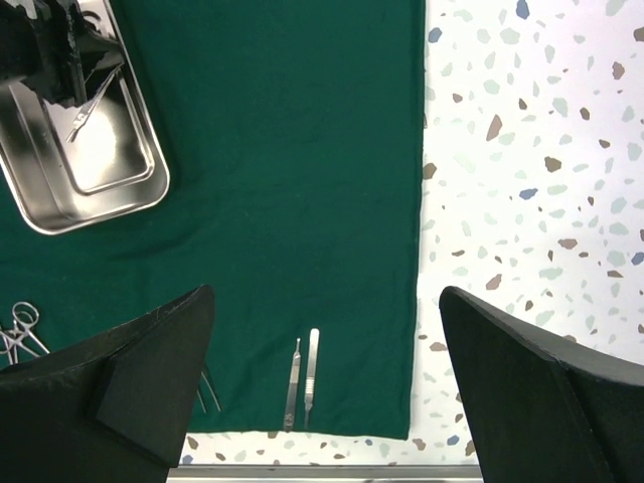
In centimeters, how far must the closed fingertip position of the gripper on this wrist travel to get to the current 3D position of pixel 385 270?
29.7

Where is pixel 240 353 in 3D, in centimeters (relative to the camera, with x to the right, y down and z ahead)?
(-10.4, 12.4, 46.1)

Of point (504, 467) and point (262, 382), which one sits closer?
point (504, 467)

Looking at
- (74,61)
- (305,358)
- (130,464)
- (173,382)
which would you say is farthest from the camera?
(305,358)

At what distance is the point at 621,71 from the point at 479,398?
0.442 metres

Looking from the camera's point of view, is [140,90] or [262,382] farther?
[262,382]

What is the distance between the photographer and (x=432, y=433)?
1.576 feet

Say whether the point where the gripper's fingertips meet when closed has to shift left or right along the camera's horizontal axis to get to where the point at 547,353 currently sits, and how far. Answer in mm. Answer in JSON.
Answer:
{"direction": "right", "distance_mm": 47}

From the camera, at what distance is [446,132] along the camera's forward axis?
41.3 cm

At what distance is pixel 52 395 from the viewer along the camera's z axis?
0.209ft

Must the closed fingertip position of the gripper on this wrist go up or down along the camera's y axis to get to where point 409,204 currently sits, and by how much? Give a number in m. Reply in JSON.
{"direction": "up", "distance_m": 0.064}

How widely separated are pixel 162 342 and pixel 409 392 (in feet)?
1.356

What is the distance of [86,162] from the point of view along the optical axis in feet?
1.397

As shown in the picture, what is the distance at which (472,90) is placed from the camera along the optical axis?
15.93 inches

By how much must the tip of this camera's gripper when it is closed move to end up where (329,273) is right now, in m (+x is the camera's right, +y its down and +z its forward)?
(0.001, 0.010, 0.292)

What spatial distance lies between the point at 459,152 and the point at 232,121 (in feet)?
0.789

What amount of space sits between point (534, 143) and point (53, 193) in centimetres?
52.4

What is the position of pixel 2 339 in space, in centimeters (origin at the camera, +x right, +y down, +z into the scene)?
(-38.9, 10.9, 46.4)

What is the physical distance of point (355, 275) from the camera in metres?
0.441

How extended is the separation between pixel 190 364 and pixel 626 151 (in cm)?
47.9

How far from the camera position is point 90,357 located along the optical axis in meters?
0.080

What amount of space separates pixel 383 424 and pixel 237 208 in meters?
0.305

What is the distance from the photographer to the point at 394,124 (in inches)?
16.14

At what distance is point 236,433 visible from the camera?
0.486m

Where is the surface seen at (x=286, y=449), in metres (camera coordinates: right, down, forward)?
(-0.054, 0.251, 0.489)

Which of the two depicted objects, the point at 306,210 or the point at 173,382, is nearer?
the point at 173,382

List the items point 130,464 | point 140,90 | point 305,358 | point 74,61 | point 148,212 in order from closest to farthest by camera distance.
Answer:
1. point 130,464
2. point 74,61
3. point 140,90
4. point 148,212
5. point 305,358
